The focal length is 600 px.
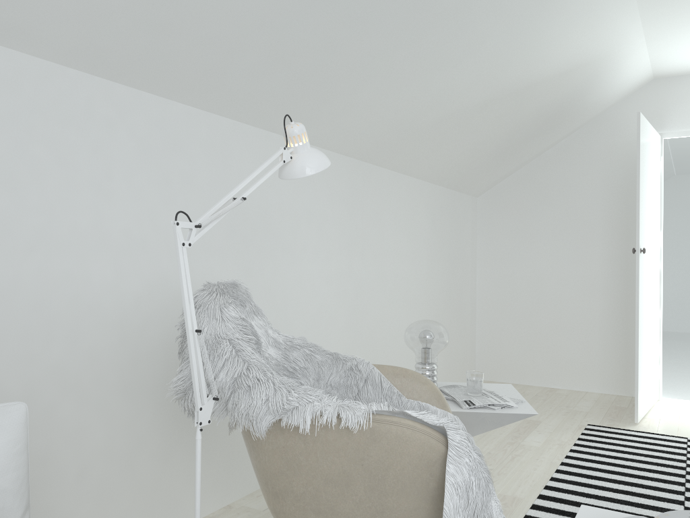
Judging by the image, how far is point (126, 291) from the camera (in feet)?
6.77

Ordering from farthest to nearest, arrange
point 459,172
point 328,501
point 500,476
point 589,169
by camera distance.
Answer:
point 589,169
point 459,172
point 500,476
point 328,501

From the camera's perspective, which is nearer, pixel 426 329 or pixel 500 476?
pixel 426 329

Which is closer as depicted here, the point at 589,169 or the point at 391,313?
the point at 391,313

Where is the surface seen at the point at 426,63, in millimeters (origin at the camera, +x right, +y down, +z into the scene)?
(391, -934, 2851)

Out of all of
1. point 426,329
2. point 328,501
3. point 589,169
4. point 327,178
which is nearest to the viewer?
point 328,501

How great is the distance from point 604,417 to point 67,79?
12.4ft

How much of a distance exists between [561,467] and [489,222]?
2.66 m

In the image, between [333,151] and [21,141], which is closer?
[21,141]

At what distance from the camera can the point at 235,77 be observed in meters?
2.29

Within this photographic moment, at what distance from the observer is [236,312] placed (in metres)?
1.63

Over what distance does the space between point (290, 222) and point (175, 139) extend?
788 millimetres

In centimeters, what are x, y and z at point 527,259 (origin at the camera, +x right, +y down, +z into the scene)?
(156, 0, 513)

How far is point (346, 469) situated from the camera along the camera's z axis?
1.39m

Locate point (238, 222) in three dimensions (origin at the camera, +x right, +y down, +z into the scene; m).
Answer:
(-0.46, -0.15, 2.56)

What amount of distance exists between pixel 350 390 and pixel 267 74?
4.17 ft

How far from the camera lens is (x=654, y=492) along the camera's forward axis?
2708 millimetres

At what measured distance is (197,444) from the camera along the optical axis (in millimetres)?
1206

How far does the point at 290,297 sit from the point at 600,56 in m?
2.53

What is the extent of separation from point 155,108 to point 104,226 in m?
0.49

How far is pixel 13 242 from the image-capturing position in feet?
5.64

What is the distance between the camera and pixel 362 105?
293 cm

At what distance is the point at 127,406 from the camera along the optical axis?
6.79 feet
